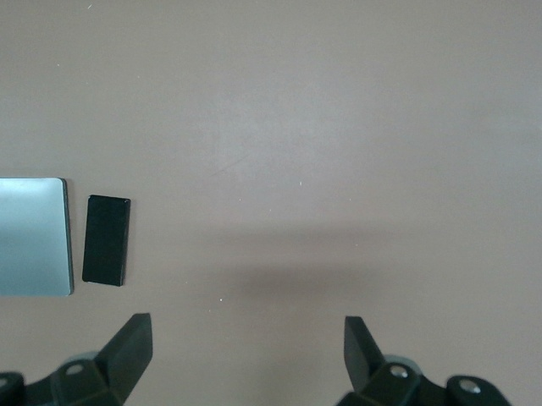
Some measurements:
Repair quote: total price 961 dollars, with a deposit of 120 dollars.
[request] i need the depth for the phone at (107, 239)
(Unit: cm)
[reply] about 56.9 centimeters
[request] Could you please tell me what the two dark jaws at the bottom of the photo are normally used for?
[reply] Gripping and picking up objects
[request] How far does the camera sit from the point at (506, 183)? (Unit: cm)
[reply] about 55.5 centimeters
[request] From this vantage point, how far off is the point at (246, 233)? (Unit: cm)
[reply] about 57.4 centimeters
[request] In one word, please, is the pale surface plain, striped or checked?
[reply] Plain
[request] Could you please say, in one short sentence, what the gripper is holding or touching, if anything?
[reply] The gripper isn't holding or touching anything.
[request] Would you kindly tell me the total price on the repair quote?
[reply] 961 dollars
